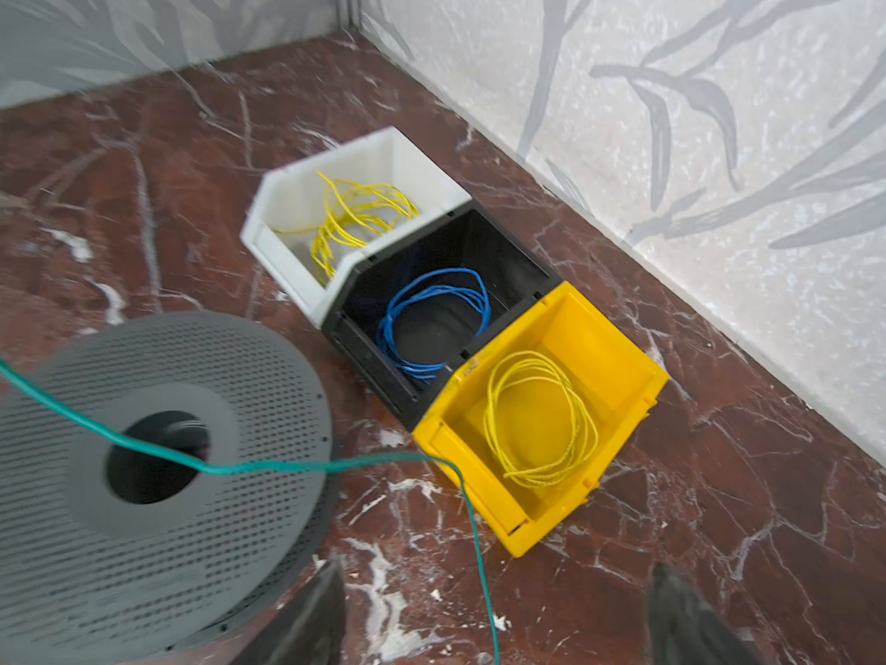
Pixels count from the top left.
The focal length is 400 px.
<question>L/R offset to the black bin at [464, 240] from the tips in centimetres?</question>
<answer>2.3 cm to the left</answer>
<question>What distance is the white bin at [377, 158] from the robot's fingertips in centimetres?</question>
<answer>42.3 cm</answer>
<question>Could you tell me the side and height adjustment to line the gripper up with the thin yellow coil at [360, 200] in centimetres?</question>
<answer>13.4 cm to the left; 2.8 cm up</answer>
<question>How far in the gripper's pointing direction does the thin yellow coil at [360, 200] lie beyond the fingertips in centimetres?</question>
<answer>39.2 cm</answer>
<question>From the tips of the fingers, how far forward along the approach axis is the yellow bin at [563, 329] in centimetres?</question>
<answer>29.0 cm</answer>
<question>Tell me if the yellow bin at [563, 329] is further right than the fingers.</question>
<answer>Yes</answer>
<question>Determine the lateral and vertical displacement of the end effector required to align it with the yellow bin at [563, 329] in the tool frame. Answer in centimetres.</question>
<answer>7.3 cm to the right; 6.9 cm down</answer>
